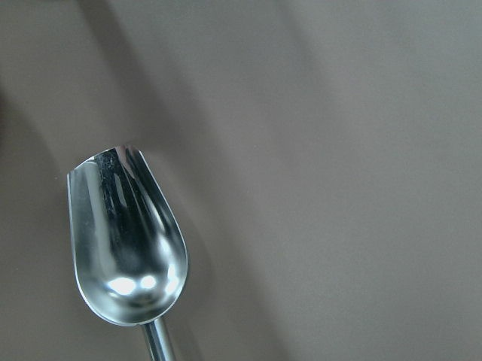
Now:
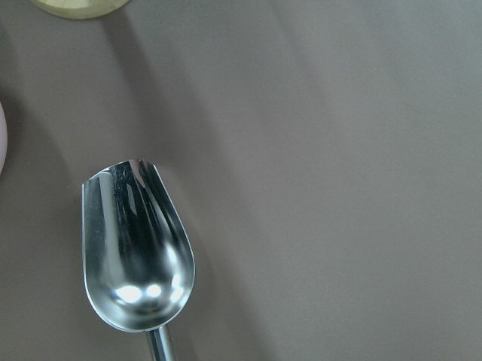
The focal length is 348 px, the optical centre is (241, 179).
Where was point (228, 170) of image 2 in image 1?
[221, 153]
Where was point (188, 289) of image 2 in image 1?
[182, 280]
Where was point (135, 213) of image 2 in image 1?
[124, 202]
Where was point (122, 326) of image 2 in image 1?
[116, 320]
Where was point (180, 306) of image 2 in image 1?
[175, 297]
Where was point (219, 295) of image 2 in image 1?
[218, 284]
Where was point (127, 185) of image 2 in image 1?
[114, 174]
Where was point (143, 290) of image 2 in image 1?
[137, 282]
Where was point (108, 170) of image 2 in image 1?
[93, 159]
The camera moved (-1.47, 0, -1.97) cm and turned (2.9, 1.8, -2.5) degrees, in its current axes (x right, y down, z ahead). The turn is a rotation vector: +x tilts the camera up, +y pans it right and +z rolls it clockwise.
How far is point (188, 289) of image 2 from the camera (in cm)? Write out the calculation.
Same point in image 1: (182, 280)
Lens distortion: small
Corrected for the turn = (182, 280) rotated by (-2.9, -1.8, 2.5) degrees = (165, 297)
Disparity in x = 165 - 188 = -23 px
Pixels from centre = 165 - 241 = -76 px
Depth = (focal length * move right - pixels from centre * move ahead) / disparity = (348 * (-1.47) - (-76) * (-1.97)) / (-23) = (-511.56 - 149.72) / (-23) = -661.28 / (-23) = 28.8 cm
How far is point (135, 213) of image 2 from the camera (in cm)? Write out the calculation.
Same point in image 1: (124, 202)
Lens distortion: small
Corrected for the turn = (124, 202) rotated by (-2.9, -1.8, 2.5) degrees = (110, 215)
Disparity in x = 110 - 135 = -25 px
Pixels from centre = 110 - 241 = -131 px
Depth = (focal length * move right - pixels from centre * move ahead) / disparity = (348 * (-1.47) - (-131) * (-1.97)) / (-25) = (-511.56 - 258.07) / (-25) = -769.63 / (-25) = 30.8 cm
